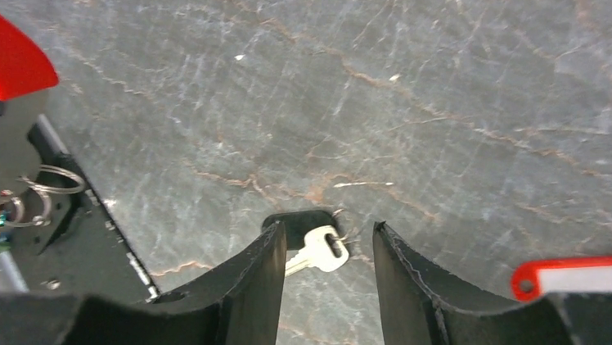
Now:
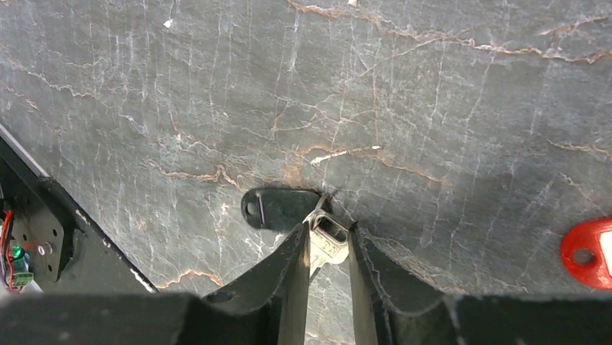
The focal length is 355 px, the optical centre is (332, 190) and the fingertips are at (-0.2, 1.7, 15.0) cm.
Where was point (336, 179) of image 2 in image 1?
[352, 203]
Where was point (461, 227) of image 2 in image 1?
[442, 253]
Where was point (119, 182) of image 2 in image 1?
[146, 172]
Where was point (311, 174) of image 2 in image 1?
[332, 195]
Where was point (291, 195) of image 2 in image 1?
[310, 209]
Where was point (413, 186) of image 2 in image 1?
[412, 217]
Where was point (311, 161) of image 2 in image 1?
[334, 185]
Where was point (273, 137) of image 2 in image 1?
[307, 161]
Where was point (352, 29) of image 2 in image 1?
[389, 97]
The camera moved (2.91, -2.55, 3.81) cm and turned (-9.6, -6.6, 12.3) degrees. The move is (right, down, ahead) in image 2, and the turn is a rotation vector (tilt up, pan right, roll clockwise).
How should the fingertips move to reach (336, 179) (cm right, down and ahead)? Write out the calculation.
In image 1: (352, 203)
Lens distortion: small
Without the rotation = (352, 203) rotated by (9.6, 6.6, -12.3) degrees = (390, 134)
Disparity in x = 390 - 336 = 54 px
Pixels from centre = 390 - 332 = 58 px
Depth = (focal length · move right - pixels from centre · move ahead) / disparity = (355 · 2.91 - 58 · 3.81) / 54 = (1033.05 - 220.98) / 54 = 812.07 / 54 = 15.0 cm
Right of the camera = (x - centre x) · depth / focal length = (336 - 332) · 15.0 / 355 = 0.2 cm
Down from the camera = (y - centre y) · depth / focal length = (179 - 190) · 15.0 / 355 = -0.5 cm
Offset = (right, down, depth) - fingertips = (0.2, -0.5, 15.0) - (-0.2, 1.7, 15.0) = (0.4, -2.2, 0.0) cm
Would closing now pinch that exact spot? no
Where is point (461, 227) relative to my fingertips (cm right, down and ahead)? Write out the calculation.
In image 1: (442, 253)
Lens distortion: small
Without the rotation = (442, 253) rotated by (9.6, 6.6, -12.3) degrees = (492, 165)
Disparity in y = 165 - 227 = -62 px
Pixels from centre = 165 - 190 = -25 px
Depth = (focal length · move down - pixels from centre · move ahead) / disparity = (355 · (-2.55) - (-25) · 3.81) / (-62) = (-905.25 - (-95.25)) / (-62) = -810 / (-62) = 13.1 cm
Right of the camera = (x - centre x) · depth / focal length = (461 - 332) · 13.1 / 355 = 4.8 cm
Down from the camera = (y - centre y) · depth / focal length = (227 - 190) · 13.1 / 355 = 1.4 cm
Offset = (right, down, depth) - fingertips = (4.8, 1.4, 13.1) - (-0.2, 1.7, 15.0) = (5.0, -0.3, -1.9) cm
Would closing now pinch that exact spot? maybe
